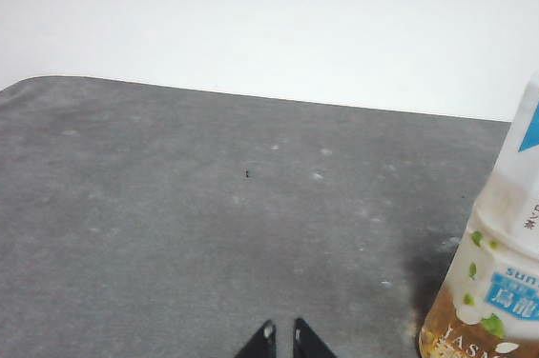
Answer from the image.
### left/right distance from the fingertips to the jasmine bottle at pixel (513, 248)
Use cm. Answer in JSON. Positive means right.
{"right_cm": 10.3}

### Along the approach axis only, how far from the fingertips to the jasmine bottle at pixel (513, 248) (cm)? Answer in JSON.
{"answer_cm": 7.8}

